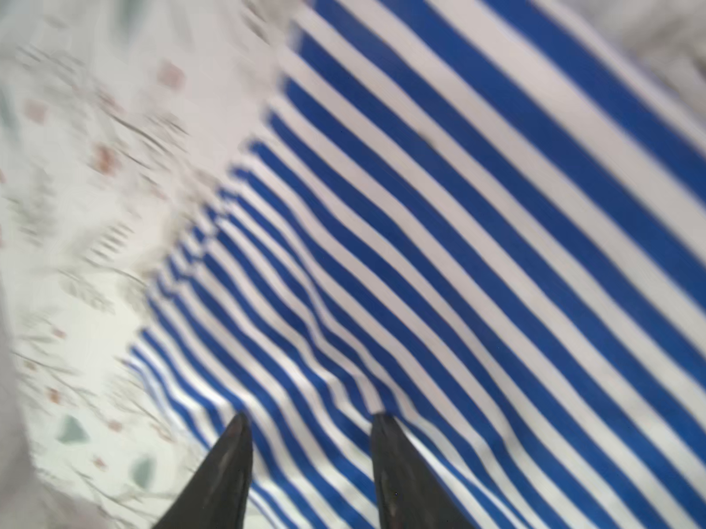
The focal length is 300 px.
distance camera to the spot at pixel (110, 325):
0.146 m.
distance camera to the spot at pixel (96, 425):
0.167 m.
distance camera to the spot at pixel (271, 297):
0.117 m.
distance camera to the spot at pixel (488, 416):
0.105 m.
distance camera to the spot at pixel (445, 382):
0.107 m.
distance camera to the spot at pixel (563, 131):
0.084 m.
